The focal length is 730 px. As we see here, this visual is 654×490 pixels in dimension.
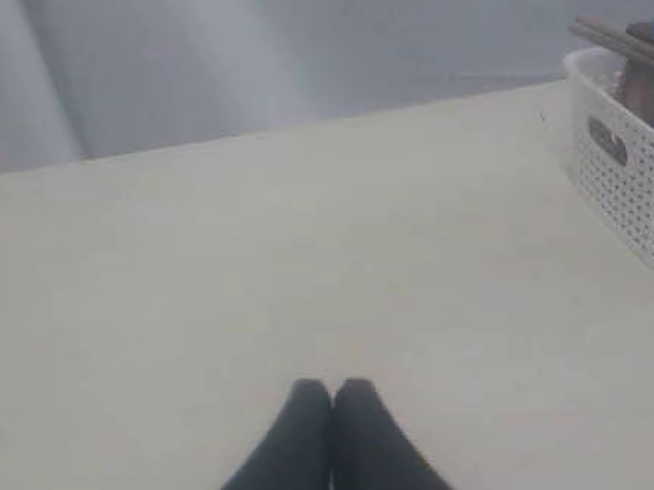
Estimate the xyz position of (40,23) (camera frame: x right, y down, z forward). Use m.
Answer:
(-0.343, -0.266, 0.895)

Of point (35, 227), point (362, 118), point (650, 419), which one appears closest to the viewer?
point (650, 419)

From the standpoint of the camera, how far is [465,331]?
16.64 inches

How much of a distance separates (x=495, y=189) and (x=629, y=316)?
0.173 meters

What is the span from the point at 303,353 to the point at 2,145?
700mm

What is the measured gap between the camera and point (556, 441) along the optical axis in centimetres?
34.7

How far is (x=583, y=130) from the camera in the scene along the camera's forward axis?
0.504 m

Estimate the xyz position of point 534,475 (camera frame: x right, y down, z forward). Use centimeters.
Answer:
(9.4, 10.5, 33.2)

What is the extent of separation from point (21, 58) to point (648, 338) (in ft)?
2.602

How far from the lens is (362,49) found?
0.982 meters

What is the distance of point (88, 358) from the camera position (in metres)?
0.449

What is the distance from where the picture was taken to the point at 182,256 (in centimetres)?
53.5

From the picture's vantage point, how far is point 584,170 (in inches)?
20.34

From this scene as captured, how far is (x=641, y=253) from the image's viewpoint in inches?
17.89

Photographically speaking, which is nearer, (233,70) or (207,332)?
(207,332)

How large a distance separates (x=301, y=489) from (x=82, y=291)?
18.26 inches

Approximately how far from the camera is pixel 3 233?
60.2cm

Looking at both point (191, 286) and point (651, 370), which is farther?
point (191, 286)

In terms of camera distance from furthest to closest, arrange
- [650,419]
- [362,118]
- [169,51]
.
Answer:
1. [169,51]
2. [362,118]
3. [650,419]

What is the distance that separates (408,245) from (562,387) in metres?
0.165

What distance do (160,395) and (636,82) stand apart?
0.342m

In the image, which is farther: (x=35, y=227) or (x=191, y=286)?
(x=35, y=227)

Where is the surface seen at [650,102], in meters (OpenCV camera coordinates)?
(0.194, -0.086, 0.441)
